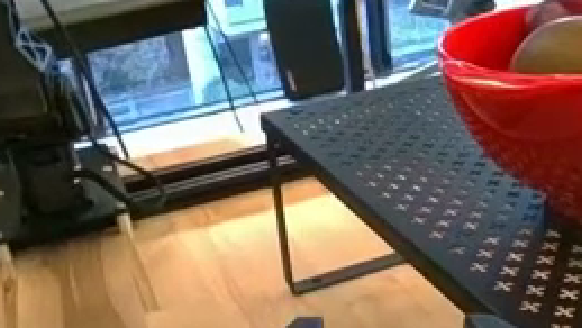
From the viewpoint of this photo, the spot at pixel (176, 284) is 570 millimeters away.
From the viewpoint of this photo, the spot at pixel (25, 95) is 616 millimeters away.
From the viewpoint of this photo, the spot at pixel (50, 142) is 672 millimeters away.
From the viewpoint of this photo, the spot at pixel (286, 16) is 3535 millimeters away.
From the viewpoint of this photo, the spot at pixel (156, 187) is 723 millimeters away.
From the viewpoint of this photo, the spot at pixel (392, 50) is 3642 millimeters away.
